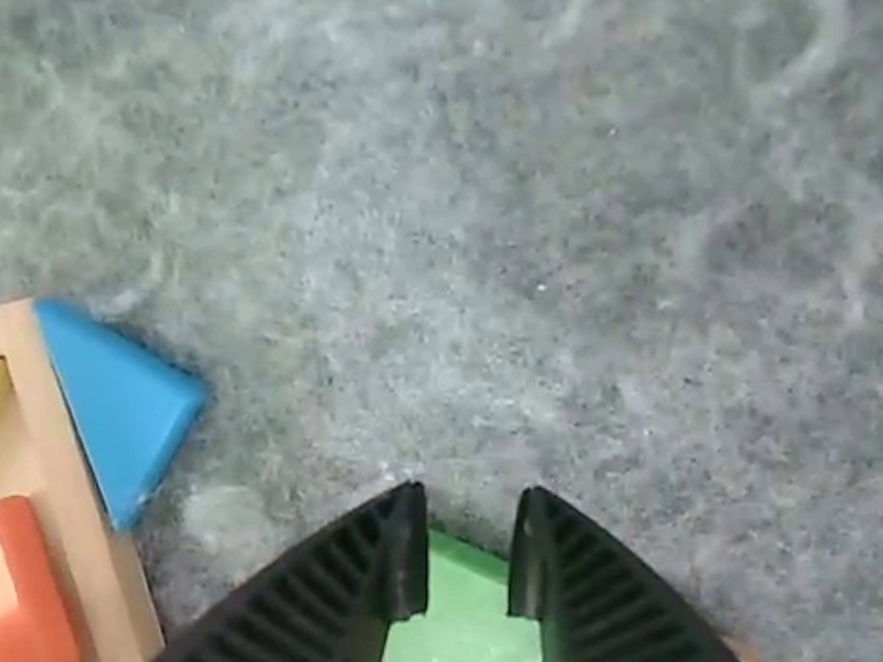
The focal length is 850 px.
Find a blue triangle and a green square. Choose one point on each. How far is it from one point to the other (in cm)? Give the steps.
Blue triangle: at (120, 403), depth ≈ 16.6 cm
Green square: at (460, 661), depth ≈ 16.5 cm
Offset in the image plane ≈ 8.3 cm
Depth offset = 16.6 - 16.5 = 0.1 cm
Distance = √(offset in the image plane² + depth offset²) = √(8.3² + 0.1²) = 8.3 cm
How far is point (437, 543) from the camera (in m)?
0.164
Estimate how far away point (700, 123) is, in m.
0.146
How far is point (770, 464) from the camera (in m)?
0.156
